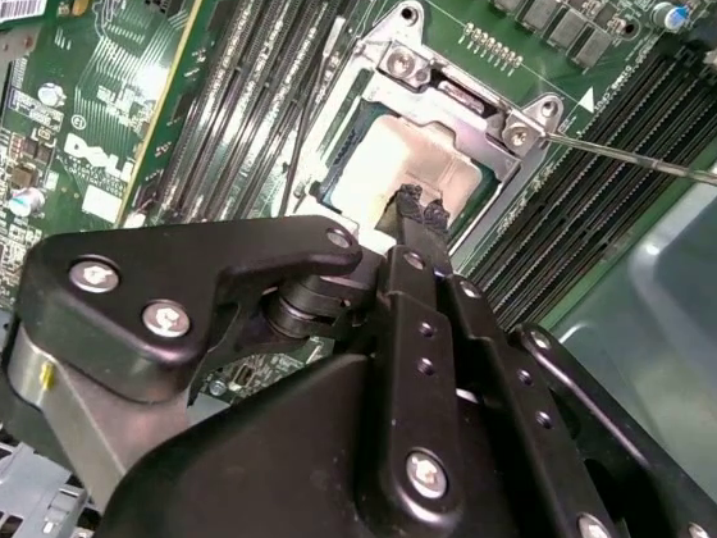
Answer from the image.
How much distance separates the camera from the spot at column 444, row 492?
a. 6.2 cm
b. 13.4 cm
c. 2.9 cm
a.
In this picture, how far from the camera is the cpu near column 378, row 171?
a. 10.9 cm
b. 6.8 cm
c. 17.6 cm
c.
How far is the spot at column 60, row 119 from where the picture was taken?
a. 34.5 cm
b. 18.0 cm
b.
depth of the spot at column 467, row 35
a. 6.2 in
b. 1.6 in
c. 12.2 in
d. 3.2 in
a.
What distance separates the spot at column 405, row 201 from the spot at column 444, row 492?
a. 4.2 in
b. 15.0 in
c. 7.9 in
a.
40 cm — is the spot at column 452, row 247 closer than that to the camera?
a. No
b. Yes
b.
